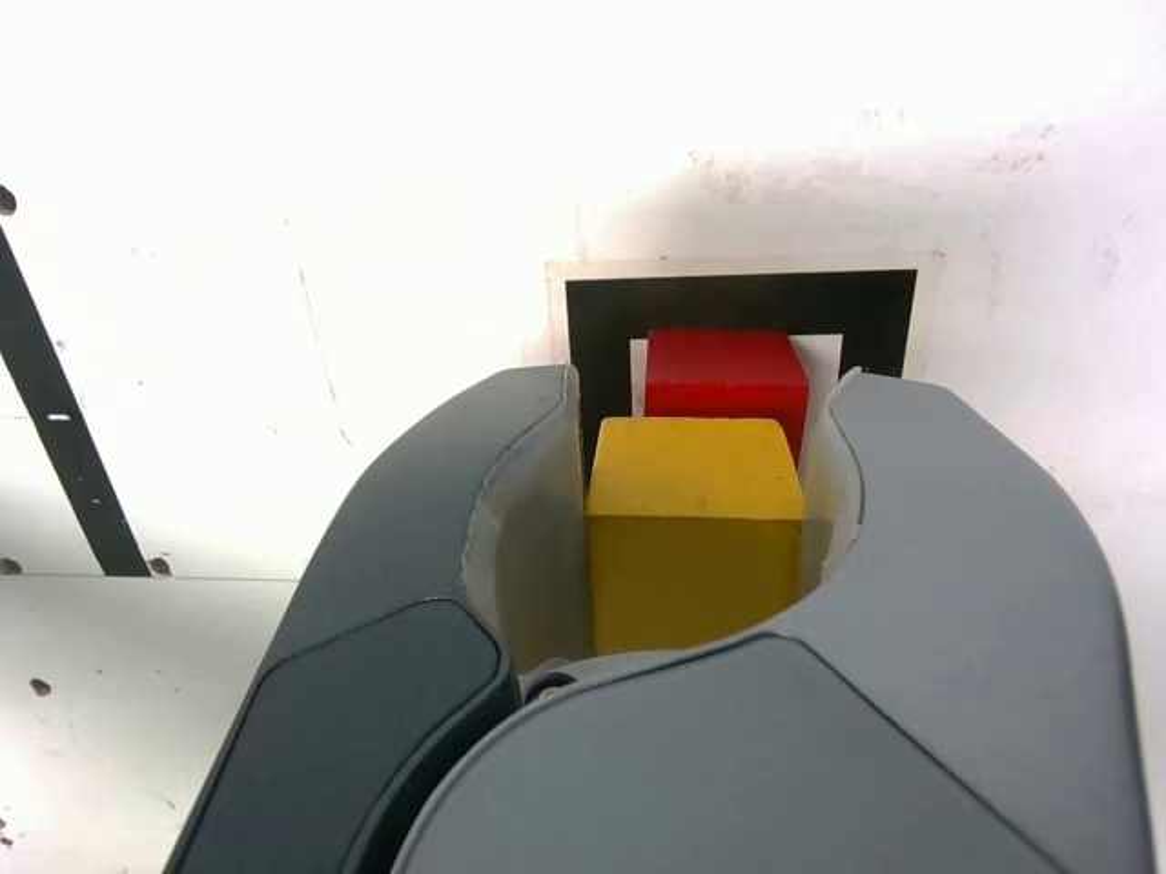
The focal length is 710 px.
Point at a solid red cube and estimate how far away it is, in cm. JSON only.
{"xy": [705, 374], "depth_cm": 17.7}
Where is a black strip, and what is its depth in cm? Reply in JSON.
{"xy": [26, 346], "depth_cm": 23.2}
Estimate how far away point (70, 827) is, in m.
0.356
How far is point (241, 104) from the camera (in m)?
0.191
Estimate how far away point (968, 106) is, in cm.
17.4
